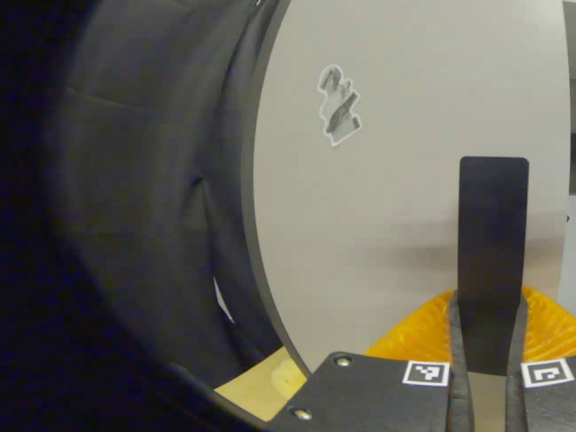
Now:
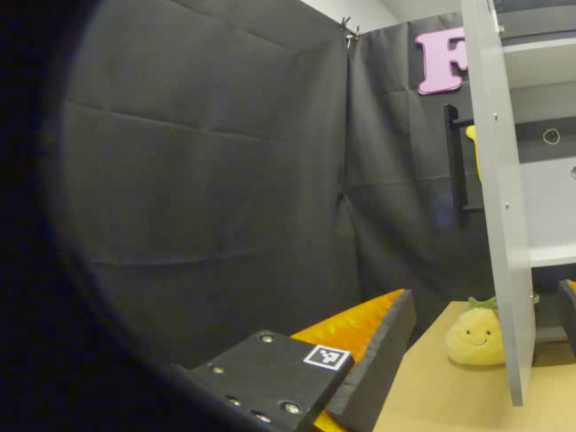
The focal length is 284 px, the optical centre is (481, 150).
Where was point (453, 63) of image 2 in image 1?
hidden
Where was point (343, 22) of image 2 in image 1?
out of view
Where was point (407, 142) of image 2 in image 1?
hidden
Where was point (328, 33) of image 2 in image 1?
out of view
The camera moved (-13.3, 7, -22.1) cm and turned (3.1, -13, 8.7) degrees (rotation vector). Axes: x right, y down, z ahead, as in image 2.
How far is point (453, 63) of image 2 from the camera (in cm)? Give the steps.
Same point in image 1: hidden, so can't triangulate
Depth ≈ 99.6 cm
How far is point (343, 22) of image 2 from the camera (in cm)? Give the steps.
Same point in image 1: out of view, so can't triangulate
Depth ≈ 114.6 cm
